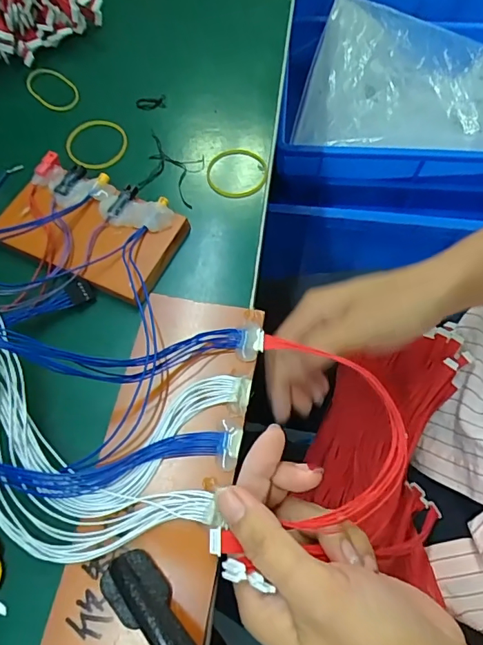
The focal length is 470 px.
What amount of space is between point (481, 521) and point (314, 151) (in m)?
0.522

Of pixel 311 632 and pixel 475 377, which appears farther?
pixel 475 377

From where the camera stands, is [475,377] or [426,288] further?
[475,377]

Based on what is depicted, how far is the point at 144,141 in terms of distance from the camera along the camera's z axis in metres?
0.369

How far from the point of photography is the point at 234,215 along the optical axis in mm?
332

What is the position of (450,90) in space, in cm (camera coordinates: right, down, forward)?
(33.2, -37.0, 74.5)

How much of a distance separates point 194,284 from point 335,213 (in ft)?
1.416

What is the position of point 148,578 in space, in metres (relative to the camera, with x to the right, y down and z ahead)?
(-0.044, 0.122, 0.223)

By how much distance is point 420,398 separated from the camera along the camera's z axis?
0.383 metres

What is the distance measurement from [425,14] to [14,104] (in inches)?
36.24

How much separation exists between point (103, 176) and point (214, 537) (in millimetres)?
245

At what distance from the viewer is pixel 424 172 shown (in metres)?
0.689

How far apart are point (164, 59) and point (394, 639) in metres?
0.960

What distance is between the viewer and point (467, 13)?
97.8 cm

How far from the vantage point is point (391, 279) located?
12.13 inches

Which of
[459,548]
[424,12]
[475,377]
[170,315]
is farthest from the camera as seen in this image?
[424,12]

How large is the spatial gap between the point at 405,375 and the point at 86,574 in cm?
27.1

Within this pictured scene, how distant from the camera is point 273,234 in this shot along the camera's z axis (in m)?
0.718

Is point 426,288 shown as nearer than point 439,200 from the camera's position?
Yes

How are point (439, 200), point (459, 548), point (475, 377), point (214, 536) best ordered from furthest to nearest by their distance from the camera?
point (439, 200)
point (475, 377)
point (459, 548)
point (214, 536)

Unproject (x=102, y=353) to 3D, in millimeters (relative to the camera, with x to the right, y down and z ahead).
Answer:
(-88, 20, 298)

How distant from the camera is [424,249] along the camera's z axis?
28.60 inches

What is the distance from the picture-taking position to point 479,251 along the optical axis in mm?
328
